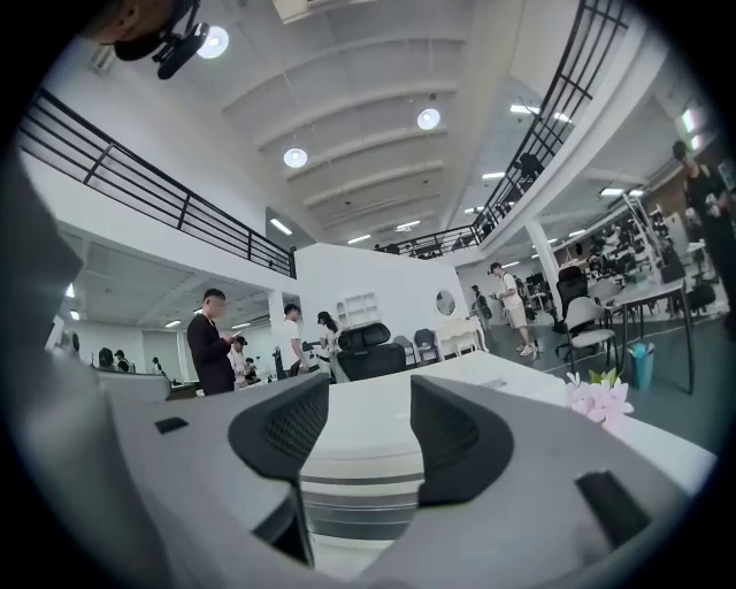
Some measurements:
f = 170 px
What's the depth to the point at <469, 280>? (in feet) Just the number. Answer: 19.6
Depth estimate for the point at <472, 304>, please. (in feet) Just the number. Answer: 18.9
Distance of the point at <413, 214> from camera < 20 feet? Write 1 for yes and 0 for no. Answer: 0
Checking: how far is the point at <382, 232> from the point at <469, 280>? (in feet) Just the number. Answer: 16.5
